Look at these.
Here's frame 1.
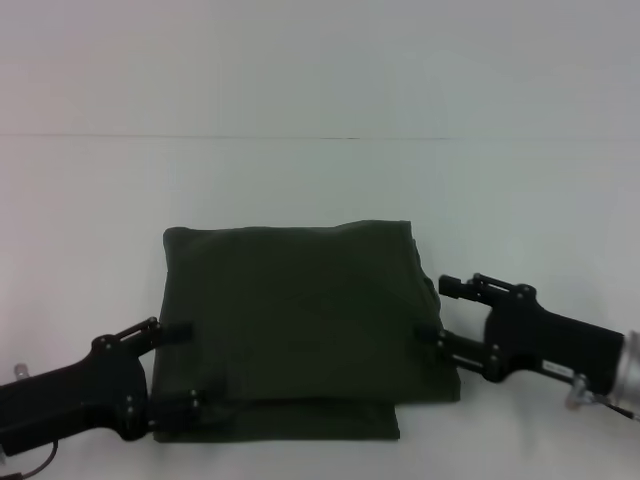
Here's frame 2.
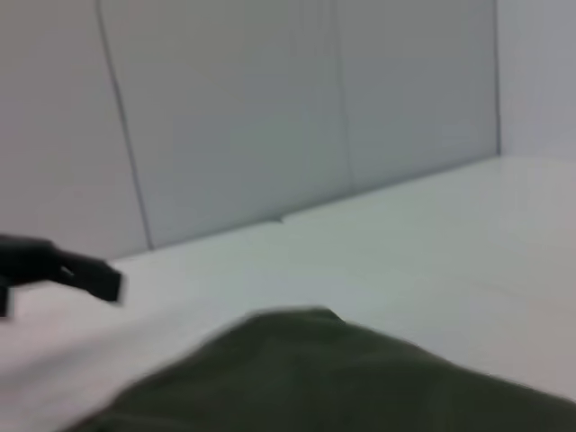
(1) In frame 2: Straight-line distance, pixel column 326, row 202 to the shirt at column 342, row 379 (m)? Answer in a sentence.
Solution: The 3D distance between pixel column 326, row 202 and the shirt at column 342, row 379 comes to 0.574 meters.
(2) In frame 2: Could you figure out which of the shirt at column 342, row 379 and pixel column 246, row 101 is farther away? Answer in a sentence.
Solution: Of the shirt at column 342, row 379 and pixel column 246, row 101, the more remote from the camera is pixel column 246, row 101.
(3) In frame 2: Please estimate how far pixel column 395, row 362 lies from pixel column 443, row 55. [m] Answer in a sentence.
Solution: As the crow flies, pixel column 395, row 362 to pixel column 443, row 55 is 0.784 meters.
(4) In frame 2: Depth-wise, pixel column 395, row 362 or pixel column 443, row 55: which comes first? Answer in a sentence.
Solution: Between pixel column 395, row 362 and pixel column 443, row 55, the one more in the foreground is pixel column 395, row 362.
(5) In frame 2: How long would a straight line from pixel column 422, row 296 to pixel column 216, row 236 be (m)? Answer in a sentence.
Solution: Pixel column 216, row 236 lies at a distance from pixel column 422, row 296 of about 0.402 meters.
